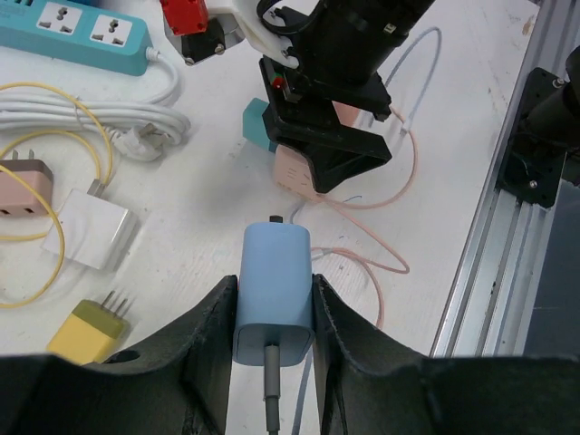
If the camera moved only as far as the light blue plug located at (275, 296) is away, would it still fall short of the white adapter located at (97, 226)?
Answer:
yes
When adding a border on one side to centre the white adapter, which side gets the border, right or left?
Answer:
left
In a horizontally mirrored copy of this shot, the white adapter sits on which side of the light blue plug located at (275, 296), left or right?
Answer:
right
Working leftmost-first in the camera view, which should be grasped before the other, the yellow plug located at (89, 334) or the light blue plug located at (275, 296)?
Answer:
the yellow plug
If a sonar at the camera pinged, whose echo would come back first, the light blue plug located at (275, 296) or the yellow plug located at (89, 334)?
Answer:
the light blue plug
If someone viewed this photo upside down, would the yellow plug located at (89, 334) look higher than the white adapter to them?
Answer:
yes
